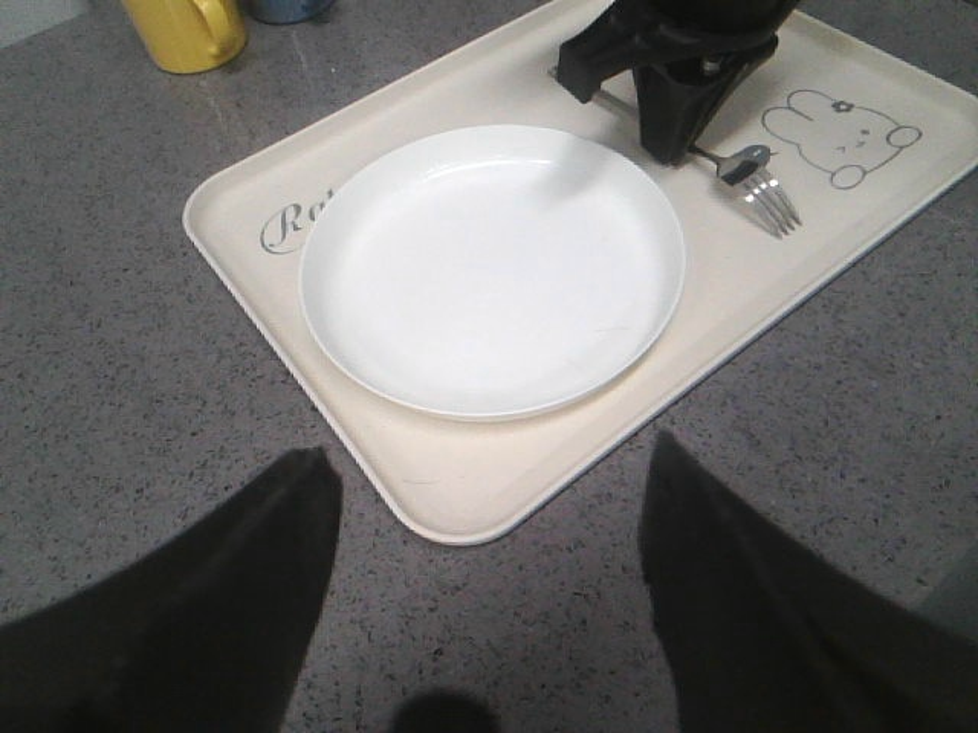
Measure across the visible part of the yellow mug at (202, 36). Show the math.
True span ≈ 6.6 cm
Edges: (141, 36), (246, 36)
Span in the image = 246 - 141 = 105 px
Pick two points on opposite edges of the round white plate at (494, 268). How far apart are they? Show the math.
True span ≈ 18.3 cm
Edges: (301, 272), (683, 272)
Span in the image = 683 - 301 = 382 px
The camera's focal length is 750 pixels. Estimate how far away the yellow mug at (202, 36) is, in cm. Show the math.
Depth = focal length · true span / span in the image = 750 · 6.6 / 105 = 47.1 cm
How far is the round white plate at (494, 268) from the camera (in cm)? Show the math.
Depth = focal length · true span / span in the image = 750 · 18.3 / 382 = 35.9 cm
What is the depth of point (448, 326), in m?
0.36
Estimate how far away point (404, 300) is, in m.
0.37
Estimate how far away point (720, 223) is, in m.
0.39
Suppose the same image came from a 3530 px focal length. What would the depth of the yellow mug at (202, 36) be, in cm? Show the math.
Depth = focal length · true span / span in the image = 3530 · 6.6 / 105 = 221.9 cm
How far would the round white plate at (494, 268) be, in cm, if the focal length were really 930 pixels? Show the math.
Depth = focal length · true span / span in the image = 930 · 18.3 / 382 = 44.6 cm
